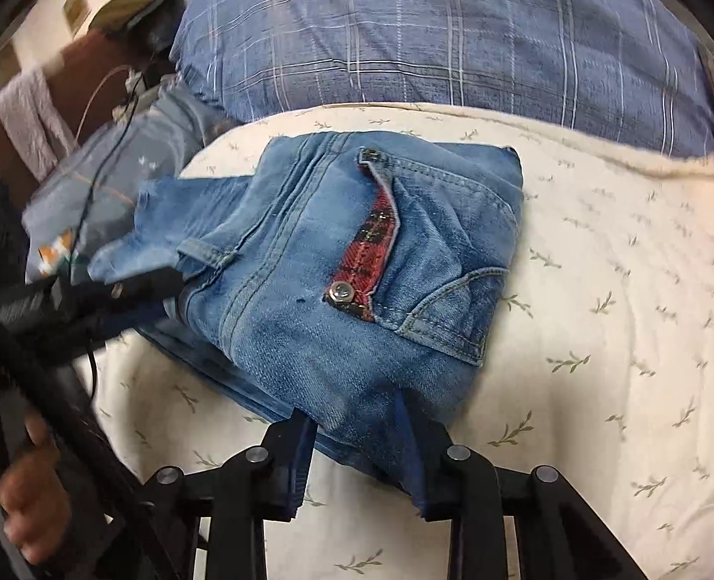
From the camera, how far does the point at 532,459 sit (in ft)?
0.39

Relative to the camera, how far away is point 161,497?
0.166 ft

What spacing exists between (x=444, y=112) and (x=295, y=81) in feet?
0.83

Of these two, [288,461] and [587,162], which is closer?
[288,461]

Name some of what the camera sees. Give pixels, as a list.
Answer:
- blue plaid pillow [447, 39]
- cream leaf-print bedsheet [620, 325]

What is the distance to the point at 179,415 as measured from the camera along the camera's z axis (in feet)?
0.56

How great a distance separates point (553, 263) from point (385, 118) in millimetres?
281

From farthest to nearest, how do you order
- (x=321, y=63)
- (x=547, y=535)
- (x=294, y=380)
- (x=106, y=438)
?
(x=321, y=63) > (x=106, y=438) > (x=294, y=380) > (x=547, y=535)

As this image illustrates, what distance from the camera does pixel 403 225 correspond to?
139mm

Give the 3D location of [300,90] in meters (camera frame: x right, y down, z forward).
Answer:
(-0.092, -0.337, 0.423)

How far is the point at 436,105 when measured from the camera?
1.146ft

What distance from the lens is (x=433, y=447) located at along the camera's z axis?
3.08 inches

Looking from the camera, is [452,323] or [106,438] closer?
[452,323]

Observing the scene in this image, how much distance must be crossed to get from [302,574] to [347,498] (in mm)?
57

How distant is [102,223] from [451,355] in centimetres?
49.8

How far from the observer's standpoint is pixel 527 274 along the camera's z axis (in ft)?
0.59

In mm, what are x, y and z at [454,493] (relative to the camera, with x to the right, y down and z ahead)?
(25, 51, 62)

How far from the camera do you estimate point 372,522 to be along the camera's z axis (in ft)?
0.40
